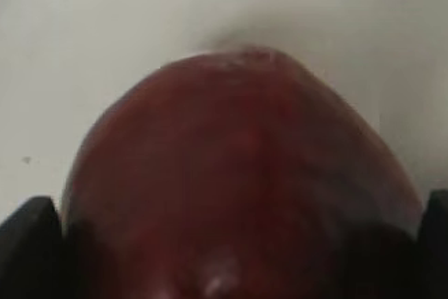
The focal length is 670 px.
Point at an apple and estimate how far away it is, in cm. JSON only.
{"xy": [240, 216], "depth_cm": 9.9}
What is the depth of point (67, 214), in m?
0.12
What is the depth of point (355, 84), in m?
0.18
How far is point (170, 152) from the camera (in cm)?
10.8
